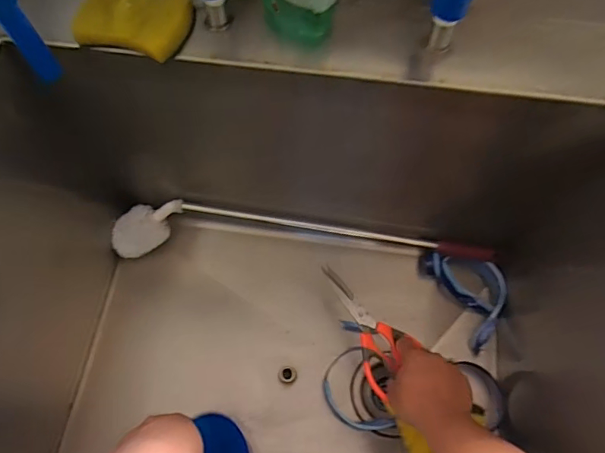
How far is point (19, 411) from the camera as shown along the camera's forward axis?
0.56m

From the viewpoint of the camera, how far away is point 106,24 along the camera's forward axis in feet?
1.38

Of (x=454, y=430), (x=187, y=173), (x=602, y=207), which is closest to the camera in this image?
(x=454, y=430)

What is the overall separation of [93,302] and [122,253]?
83 millimetres

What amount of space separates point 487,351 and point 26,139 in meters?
0.68

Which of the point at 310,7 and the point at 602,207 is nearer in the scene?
the point at 310,7

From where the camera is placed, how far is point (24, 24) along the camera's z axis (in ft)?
1.19

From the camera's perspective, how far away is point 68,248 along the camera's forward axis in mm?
634

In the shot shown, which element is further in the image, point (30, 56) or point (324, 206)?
point (324, 206)

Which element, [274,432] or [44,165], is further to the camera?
[274,432]

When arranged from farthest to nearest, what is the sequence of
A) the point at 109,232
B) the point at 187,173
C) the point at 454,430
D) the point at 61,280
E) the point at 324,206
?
the point at 324,206 > the point at 187,173 > the point at 109,232 > the point at 61,280 > the point at 454,430

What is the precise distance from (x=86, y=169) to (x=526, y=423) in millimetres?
679

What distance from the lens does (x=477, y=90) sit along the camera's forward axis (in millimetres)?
411

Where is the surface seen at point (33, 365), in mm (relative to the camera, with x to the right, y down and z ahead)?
(-341, 176, 583)

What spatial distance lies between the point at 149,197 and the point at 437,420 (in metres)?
0.55

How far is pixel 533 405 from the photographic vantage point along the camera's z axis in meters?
0.61

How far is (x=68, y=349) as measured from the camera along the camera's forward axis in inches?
25.49

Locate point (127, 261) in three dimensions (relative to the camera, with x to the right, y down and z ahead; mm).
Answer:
(-278, 56, 735)

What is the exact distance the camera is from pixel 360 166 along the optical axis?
35.27 inches

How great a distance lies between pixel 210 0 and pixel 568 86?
0.36 metres

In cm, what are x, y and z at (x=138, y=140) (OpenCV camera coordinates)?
(-25.7, -13.4, 72.8)

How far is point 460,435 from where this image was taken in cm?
43.1

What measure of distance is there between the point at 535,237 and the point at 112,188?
1.995 feet
